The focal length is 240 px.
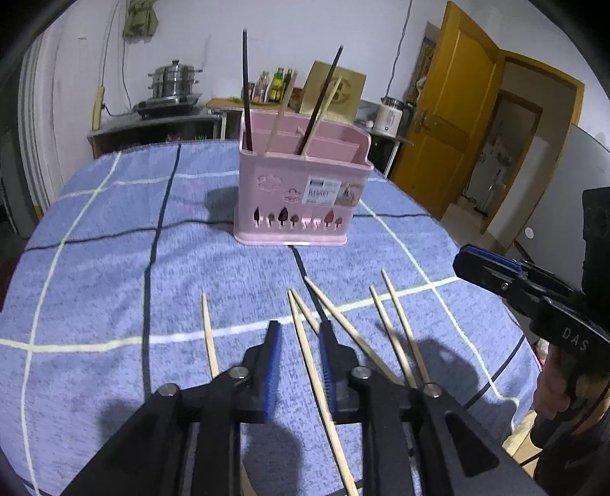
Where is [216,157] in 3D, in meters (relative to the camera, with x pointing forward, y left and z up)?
(0.430, 0.179, 0.230)

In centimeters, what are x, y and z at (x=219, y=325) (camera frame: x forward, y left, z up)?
(18.8, 7.1, -5.0)

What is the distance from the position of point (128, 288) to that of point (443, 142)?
75.21 inches

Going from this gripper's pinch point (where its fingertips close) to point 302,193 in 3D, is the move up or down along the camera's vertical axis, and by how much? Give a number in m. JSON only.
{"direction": "up", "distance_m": 0.113}

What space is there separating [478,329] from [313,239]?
258mm

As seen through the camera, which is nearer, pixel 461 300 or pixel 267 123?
pixel 267 123

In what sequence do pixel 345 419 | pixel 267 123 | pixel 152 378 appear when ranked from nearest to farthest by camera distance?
pixel 345 419
pixel 152 378
pixel 267 123

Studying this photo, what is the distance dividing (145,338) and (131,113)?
4.759 ft

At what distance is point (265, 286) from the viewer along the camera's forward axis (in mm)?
228

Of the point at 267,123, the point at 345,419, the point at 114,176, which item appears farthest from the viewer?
the point at 114,176

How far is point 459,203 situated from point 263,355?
3.83m

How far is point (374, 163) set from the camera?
59.98 inches

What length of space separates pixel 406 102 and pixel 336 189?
6.075 feet

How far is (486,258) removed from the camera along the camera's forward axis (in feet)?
0.39

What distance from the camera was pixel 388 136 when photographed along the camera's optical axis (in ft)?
3.72

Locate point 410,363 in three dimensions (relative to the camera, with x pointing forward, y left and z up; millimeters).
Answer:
(196, -104, -93)

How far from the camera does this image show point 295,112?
3.418 ft

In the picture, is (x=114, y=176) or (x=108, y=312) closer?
(x=108, y=312)

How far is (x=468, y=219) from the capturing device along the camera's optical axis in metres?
2.60

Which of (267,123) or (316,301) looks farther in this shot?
(267,123)

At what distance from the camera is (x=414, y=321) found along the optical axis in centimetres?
23.4

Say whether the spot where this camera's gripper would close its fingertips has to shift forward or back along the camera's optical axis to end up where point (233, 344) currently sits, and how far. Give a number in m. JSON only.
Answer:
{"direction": "forward", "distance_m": 0.048}

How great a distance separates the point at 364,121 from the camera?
125.1 centimetres

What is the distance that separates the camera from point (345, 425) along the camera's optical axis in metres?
0.15

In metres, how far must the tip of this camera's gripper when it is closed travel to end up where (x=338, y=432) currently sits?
0.09

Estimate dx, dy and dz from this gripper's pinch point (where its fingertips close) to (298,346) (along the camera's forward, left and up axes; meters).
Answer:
(0.060, 0.003, -0.032)

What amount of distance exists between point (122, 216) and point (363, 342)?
13.51 inches
